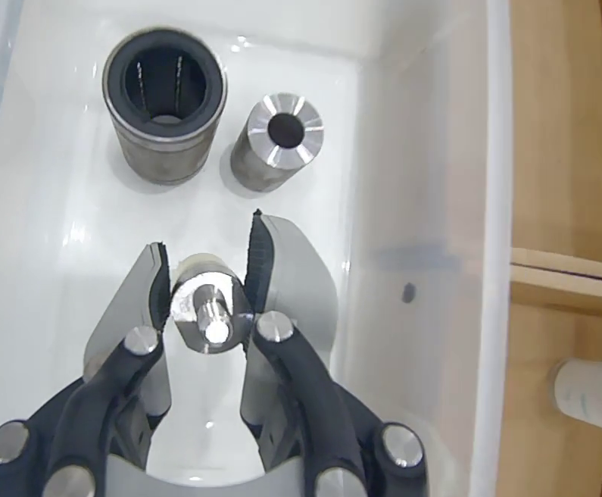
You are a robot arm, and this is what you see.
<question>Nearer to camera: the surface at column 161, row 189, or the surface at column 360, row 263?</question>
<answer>The surface at column 161, row 189 is closer.</answer>
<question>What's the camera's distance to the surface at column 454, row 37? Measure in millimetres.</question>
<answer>The depth is 176 mm.</answer>
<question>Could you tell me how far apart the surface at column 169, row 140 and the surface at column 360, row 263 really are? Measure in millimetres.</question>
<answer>Approximately 138 mm.</answer>
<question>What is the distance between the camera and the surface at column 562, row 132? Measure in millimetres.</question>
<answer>Somewhere near 297 mm.</answer>
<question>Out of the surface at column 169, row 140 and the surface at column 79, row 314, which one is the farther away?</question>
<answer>the surface at column 79, row 314</answer>
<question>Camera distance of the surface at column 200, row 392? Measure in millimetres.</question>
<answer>Its depth is about 199 mm.</answer>
